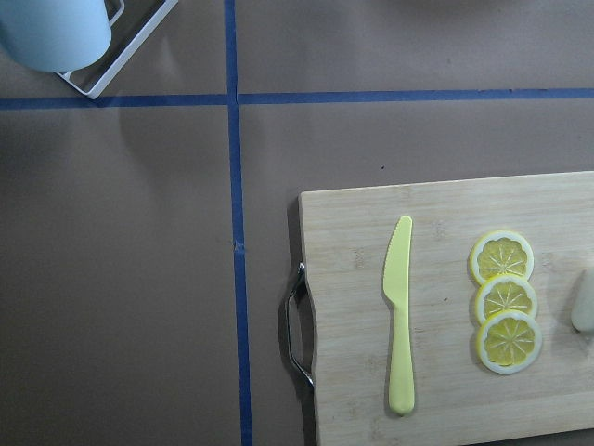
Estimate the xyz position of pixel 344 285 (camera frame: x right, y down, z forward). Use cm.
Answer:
(4.2, 5.3, 38.2)

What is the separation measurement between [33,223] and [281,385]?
0.840ft

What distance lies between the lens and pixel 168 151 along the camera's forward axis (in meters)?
0.383

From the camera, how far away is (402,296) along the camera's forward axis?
1.260 feet

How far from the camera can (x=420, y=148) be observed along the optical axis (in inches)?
15.92

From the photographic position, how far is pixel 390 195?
15.30 inches

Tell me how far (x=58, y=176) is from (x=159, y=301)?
139mm

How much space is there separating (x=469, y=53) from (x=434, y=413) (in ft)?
1.102

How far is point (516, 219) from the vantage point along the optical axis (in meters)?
0.397

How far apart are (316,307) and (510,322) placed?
0.175m

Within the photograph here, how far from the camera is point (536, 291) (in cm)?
39.6

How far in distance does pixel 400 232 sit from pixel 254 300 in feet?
0.471

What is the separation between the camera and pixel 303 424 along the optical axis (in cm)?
38.3

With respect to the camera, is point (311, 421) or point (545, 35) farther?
point (545, 35)

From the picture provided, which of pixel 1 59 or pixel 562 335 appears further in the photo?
pixel 562 335

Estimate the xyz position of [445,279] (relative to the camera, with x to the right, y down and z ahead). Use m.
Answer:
(0.134, 0.048, 0.389)

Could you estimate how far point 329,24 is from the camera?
15.82 inches

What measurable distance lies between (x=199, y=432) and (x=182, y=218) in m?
0.187

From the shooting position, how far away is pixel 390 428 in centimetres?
37.8

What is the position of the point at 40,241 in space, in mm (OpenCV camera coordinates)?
(-220, 13, 369)

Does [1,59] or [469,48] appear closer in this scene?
[1,59]
